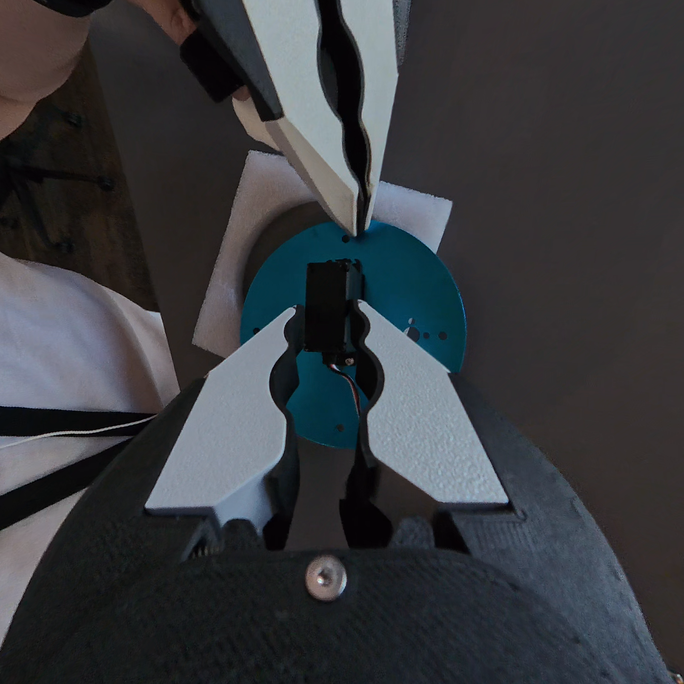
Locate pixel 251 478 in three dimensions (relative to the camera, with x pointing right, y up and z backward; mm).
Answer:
(-18, -27, -67)

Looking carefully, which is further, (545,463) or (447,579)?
(545,463)

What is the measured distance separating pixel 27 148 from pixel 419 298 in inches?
92.10

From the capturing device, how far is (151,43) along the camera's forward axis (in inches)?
8.53

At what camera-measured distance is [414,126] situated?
0.606 ft

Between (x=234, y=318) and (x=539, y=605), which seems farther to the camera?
(x=234, y=318)

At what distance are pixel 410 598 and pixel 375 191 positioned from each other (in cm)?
15.2

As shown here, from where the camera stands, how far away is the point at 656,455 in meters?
0.165

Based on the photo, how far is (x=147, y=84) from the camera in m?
0.218

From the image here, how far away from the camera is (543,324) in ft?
0.571

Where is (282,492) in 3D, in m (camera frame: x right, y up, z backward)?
(-0.013, -0.033, -0.074)

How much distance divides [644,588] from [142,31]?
0.422 meters

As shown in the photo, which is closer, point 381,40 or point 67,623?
point 67,623

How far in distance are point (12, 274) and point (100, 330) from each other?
60mm

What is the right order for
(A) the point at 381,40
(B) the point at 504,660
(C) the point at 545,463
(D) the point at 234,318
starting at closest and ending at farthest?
(B) the point at 504,660 < (C) the point at 545,463 < (A) the point at 381,40 < (D) the point at 234,318

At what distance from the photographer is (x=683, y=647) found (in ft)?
0.537

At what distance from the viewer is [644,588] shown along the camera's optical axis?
6.57 inches

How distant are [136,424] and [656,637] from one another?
0.303 m

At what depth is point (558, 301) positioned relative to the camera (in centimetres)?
17.3

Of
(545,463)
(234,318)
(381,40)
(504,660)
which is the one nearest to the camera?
(504,660)

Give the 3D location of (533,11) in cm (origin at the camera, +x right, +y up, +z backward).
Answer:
(9.5, 16.4, -17.2)

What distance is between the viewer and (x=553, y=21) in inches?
6.71

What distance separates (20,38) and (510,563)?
1.094 feet
